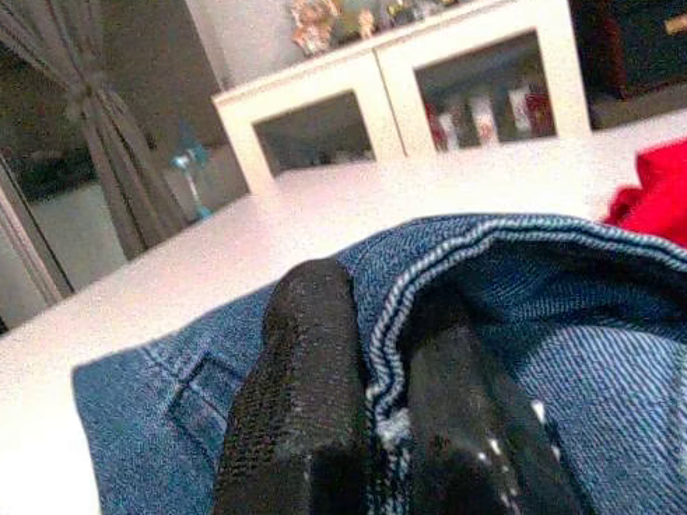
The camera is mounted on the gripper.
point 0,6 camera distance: 148.0 cm
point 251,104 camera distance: 124.7 cm
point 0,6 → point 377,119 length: 110.7 cm
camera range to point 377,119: 121.4 cm
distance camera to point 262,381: 6.5 cm
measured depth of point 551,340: 8.7 cm
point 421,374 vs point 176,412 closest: point 421,374
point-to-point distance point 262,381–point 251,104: 125.0 cm
